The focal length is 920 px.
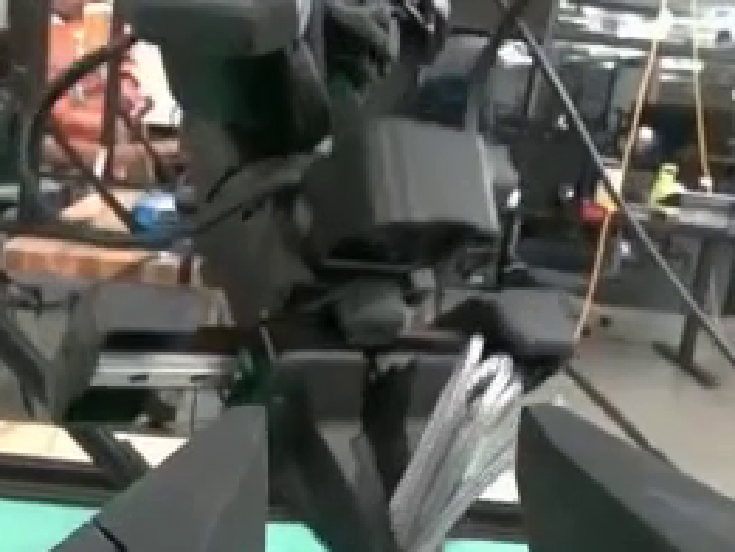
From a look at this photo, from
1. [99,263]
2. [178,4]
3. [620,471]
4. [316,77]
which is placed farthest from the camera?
[99,263]

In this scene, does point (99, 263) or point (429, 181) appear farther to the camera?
point (99, 263)

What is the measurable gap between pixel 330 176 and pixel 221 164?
0.057m

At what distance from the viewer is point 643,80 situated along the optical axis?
4779 millimetres

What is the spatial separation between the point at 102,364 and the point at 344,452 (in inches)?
2.92

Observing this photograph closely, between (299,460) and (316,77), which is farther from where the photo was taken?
(316,77)

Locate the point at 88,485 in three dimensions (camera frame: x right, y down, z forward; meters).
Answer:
(-0.230, 0.173, 0.743)

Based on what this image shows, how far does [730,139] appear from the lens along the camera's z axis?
4941 millimetres

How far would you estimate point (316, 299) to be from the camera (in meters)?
0.288

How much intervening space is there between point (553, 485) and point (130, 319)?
0.173 meters

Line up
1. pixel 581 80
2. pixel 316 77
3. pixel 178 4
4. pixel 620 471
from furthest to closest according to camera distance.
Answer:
1. pixel 581 80
2. pixel 316 77
3. pixel 178 4
4. pixel 620 471

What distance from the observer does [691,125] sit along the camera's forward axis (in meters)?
4.900

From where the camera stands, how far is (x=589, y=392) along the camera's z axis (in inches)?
143.22

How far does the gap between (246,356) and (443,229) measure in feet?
0.230

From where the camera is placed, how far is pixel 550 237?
4716mm

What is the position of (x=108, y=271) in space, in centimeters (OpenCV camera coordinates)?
(-50.6, -0.8, 177.2)

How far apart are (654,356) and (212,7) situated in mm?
4486

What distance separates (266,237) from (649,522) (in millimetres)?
228

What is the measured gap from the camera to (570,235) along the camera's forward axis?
15.390ft

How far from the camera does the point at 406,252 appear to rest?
286 millimetres

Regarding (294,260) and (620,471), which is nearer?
(620,471)

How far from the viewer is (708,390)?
4062 millimetres

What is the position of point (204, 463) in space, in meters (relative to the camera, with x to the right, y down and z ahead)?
(-0.015, 0.018, 0.086)
